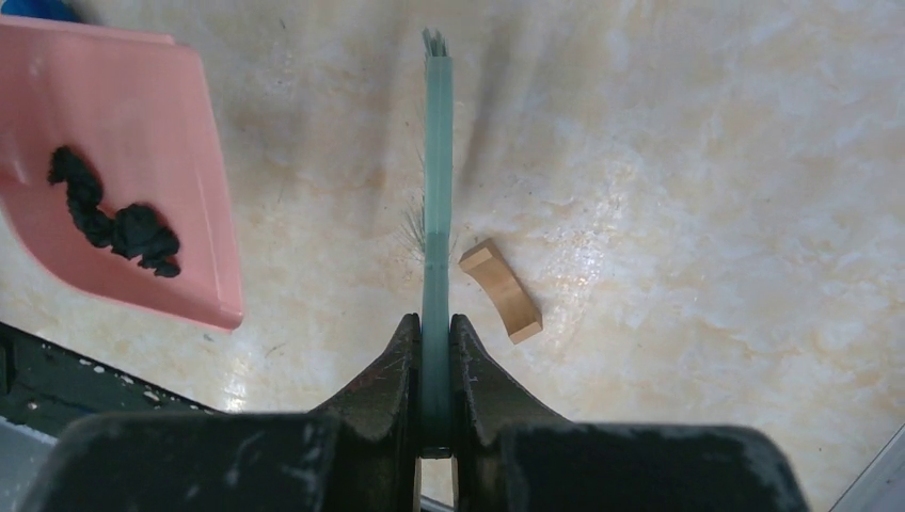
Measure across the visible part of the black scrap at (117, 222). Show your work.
Physical span ≈ 8.3 cm
Opposite edges: (49, 173), (179, 268)
Apparent span = √((179 − 49)² + (268 − 173)²) = 161 px
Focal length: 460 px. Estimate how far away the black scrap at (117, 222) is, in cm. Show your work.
Depth = focal length × physical span / apparent span = 460 × 8.3 / 161 = 23.7 cm
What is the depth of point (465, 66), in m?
0.314
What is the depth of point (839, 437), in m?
0.348
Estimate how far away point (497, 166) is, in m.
0.331
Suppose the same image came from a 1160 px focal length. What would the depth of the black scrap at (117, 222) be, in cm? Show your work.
Depth = focal length × physical span / apparent span = 1160 × 8.3 / 161 = 59.8 cm
